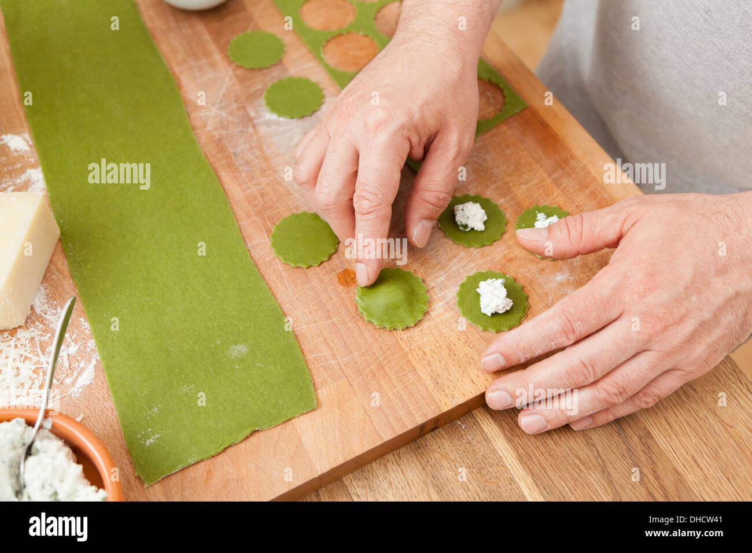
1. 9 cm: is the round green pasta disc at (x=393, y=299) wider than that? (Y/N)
N
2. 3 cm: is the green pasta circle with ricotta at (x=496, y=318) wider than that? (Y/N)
Y
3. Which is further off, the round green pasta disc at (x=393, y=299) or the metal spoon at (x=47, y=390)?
round green pasta disc
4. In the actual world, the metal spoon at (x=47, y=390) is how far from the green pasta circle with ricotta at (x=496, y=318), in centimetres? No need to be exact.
29
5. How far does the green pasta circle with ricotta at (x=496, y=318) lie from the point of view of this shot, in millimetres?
539
